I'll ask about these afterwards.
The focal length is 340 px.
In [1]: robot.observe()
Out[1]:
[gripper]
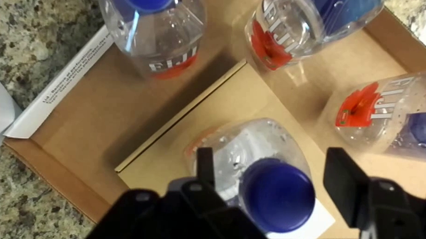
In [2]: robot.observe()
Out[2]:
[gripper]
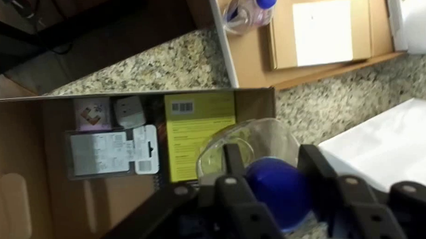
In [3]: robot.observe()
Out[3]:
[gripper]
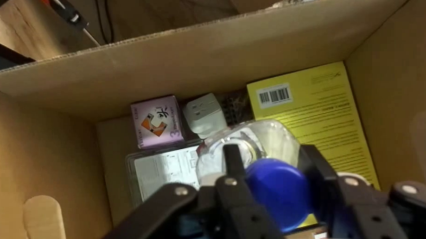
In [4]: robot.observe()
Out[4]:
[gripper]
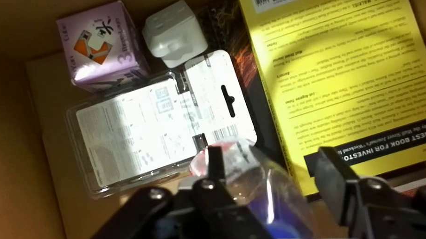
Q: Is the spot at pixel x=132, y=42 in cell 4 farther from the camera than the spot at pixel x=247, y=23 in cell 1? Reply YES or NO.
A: NO
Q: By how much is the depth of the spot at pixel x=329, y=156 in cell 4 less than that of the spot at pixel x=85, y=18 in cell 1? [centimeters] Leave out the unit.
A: 18.9
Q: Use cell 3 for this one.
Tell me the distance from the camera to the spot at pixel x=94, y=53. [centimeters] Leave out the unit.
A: 27.7
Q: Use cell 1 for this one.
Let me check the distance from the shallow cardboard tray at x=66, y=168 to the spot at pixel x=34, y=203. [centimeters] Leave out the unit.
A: 4.9
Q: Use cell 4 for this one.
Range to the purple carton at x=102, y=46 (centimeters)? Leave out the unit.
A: 30.0
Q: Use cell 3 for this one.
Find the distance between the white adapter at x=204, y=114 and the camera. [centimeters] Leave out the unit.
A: 46.5
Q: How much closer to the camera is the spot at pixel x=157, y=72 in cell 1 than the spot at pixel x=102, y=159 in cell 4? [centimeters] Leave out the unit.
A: 5.0
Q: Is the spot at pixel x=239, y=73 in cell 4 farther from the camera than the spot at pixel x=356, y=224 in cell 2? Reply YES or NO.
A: YES
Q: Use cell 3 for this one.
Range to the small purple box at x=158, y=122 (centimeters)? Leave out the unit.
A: 45.7
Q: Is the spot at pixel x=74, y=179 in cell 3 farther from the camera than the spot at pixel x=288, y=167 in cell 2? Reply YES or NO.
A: YES
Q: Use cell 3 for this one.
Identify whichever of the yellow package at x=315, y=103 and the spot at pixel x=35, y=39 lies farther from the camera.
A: spot at pixel x=35, y=39
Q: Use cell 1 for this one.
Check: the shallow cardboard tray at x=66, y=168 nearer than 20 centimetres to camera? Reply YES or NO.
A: NO
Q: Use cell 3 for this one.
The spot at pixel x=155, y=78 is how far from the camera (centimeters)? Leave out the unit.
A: 37.9
